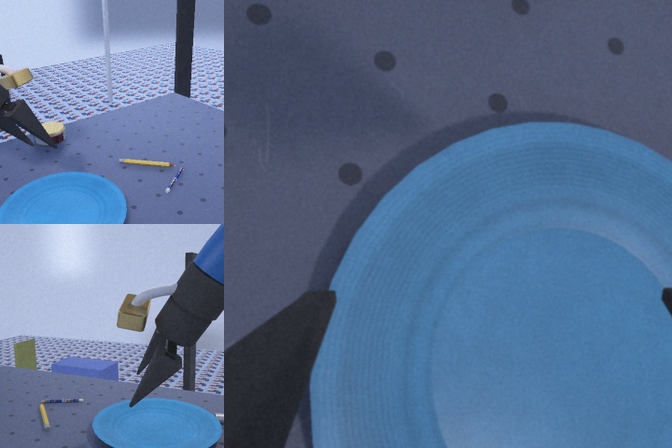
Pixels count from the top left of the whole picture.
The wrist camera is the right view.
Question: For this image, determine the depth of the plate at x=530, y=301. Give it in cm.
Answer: ~23.0 cm

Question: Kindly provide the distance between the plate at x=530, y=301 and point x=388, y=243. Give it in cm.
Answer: ~7.2 cm

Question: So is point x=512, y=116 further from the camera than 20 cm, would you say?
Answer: yep

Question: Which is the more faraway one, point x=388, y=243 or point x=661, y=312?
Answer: point x=661, y=312

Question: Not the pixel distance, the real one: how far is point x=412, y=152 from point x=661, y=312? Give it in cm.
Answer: ~14.6 cm

